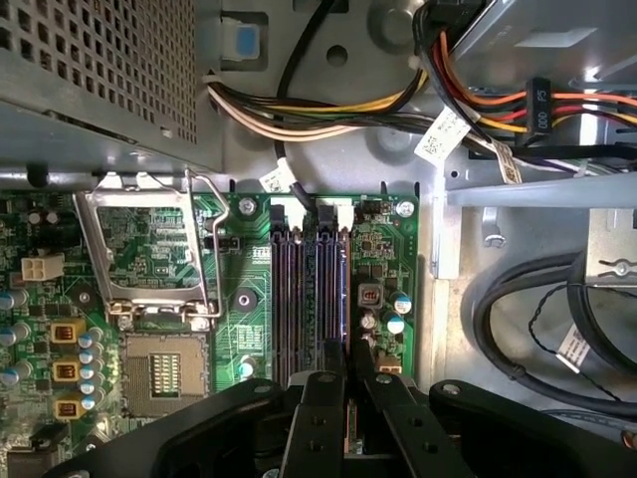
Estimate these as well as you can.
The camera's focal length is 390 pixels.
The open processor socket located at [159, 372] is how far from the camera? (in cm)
18.5

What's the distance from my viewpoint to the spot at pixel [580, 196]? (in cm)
8.8

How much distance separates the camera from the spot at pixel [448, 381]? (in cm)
11.3

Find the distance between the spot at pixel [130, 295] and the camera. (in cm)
17.6

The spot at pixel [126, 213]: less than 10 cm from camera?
No.

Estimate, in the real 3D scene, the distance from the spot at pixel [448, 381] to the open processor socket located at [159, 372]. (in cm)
13.5

